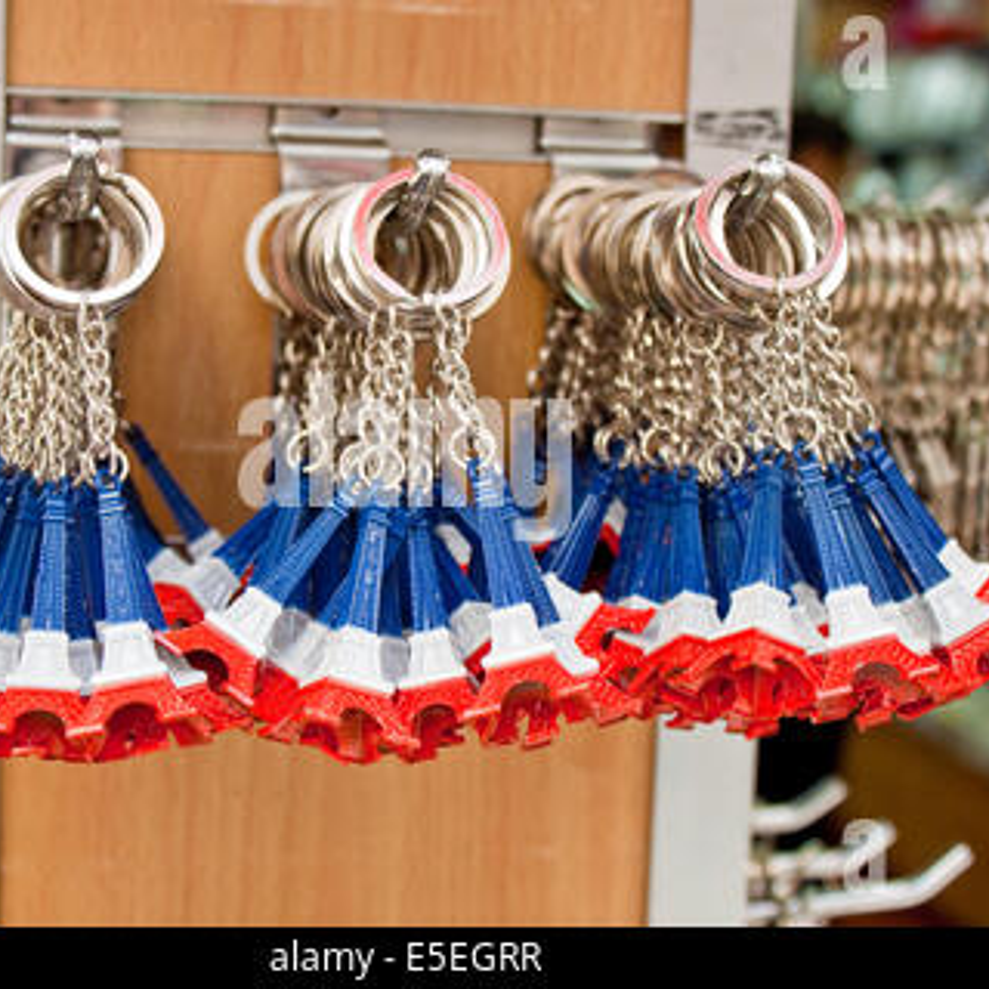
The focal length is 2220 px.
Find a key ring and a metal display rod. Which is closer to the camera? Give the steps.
Key ring: pixel (125, 220), depth ≈ 39.6 cm
Metal display rod: pixel (335, 125), depth ≈ 45.7 cm
Comparison: 39.6 < 45.7
Closer to the camera: key ring
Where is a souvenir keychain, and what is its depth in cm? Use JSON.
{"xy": [38, 517], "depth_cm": 39.5}
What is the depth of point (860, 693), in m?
0.400
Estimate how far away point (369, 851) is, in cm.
48.4
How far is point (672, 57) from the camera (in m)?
0.470
